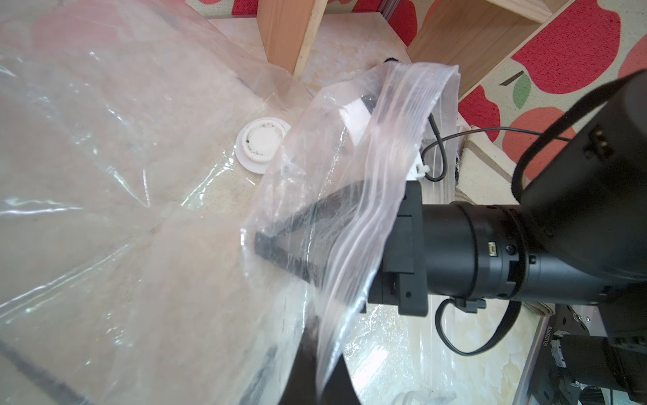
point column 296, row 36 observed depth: 10.6 inches
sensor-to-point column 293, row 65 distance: 11.4 inches
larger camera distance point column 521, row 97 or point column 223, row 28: Point column 521, row 97
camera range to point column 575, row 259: 4.0 inches
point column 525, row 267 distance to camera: 4.6 inches
